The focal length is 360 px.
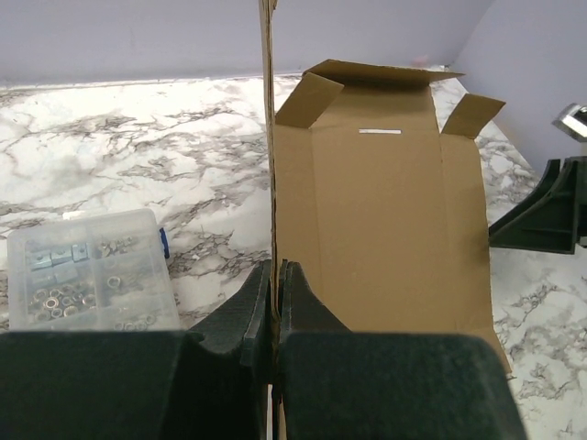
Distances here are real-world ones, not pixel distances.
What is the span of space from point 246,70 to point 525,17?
533 mm

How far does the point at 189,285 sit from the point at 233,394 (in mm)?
368

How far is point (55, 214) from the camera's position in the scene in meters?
0.408

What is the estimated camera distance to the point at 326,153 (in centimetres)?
38.9

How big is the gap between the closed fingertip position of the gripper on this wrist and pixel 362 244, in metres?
0.259

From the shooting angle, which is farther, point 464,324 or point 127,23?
point 127,23

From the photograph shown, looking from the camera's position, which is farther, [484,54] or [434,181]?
[484,54]

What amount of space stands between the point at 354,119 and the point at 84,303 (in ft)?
1.122

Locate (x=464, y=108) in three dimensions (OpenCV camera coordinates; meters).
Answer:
(0.195, -0.135, 0.414)

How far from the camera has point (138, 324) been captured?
0.362 meters

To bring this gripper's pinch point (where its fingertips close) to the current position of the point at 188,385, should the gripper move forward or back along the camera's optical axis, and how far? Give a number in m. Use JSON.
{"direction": "back", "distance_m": 0.108}

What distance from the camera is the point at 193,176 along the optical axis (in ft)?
1.575

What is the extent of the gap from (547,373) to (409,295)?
226 millimetres

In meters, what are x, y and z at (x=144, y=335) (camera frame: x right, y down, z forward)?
(-0.014, 0.011, 0.034)

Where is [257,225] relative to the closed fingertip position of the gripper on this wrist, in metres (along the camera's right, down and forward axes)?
(-0.044, -0.017, 0.316)

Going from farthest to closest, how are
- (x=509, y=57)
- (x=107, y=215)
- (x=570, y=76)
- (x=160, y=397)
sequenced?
(x=509, y=57), (x=570, y=76), (x=107, y=215), (x=160, y=397)

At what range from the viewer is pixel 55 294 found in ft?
1.159

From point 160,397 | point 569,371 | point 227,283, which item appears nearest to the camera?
point 160,397

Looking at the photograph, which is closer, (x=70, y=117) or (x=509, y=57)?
(x=70, y=117)

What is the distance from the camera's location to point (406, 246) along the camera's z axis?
16.33 inches

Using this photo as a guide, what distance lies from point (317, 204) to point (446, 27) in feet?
1.913

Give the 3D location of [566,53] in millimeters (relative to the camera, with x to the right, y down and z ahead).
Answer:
(473, -300, 623)

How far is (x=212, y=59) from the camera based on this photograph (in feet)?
1.888

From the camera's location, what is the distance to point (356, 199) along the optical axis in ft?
1.300

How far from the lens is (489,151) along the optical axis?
675 mm

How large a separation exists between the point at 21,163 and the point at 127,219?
0.576ft

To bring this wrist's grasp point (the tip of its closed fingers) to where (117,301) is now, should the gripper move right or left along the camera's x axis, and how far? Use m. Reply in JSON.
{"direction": "left", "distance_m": 0.177}
